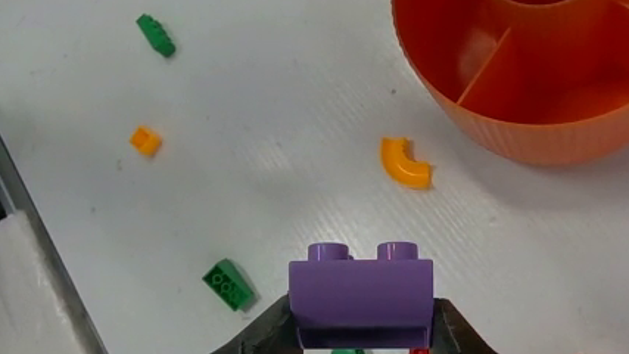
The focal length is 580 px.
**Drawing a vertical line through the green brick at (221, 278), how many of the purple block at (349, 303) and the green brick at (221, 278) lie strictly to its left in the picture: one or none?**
none

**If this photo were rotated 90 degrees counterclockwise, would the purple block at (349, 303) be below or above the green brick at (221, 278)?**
above

